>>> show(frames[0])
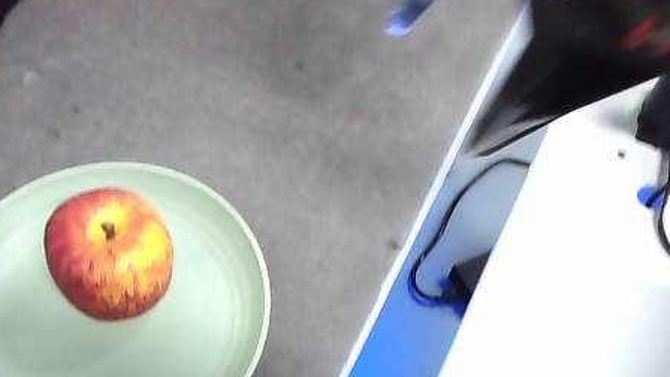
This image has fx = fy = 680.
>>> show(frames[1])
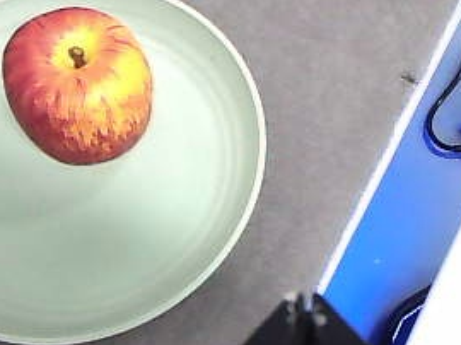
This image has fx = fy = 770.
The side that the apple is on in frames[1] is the left.
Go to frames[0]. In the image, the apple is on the left.
